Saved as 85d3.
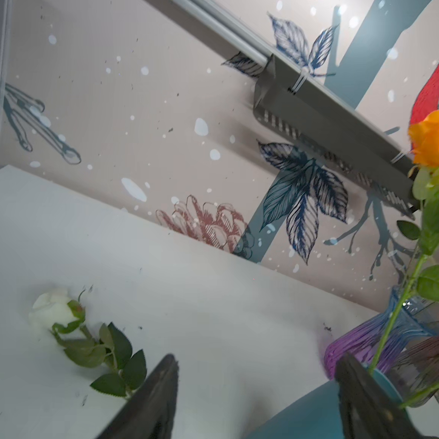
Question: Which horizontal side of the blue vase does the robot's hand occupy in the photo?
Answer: Left

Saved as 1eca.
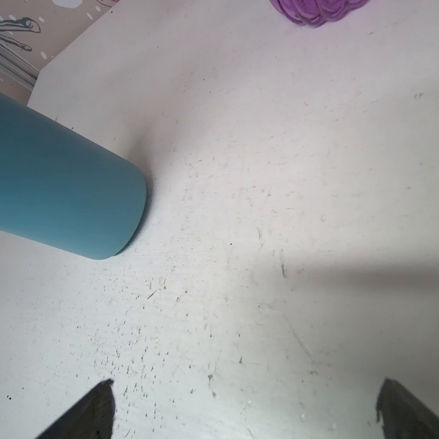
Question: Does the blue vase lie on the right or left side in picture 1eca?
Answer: Left

